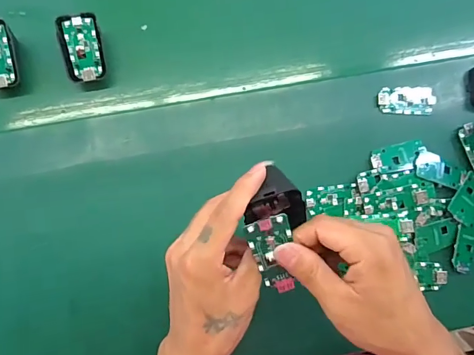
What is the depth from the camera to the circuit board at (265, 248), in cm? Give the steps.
Opposite edges: (261, 219), (286, 292)
Real span parallel to the image plane ≈ 5.6 cm
Span in the image = √((286 − 261)² + (292 − 219)²) = 77 px
Focal length ≈ 390 px
Distance = focal length × real span / span in the image = 390 × 5.6 / 77 = 28.4 cm
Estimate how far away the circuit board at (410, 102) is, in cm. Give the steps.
Opposite edges: (376, 100), (436, 101)
Real span parallel to the image plane ≈ 6.8 cm
Span in the image = √((436 − 376)² + (101 − 100)²) = 60 px
Distance = focal length × real span / span in the image = 390 × 6.8 / 60 = 44.2 cm
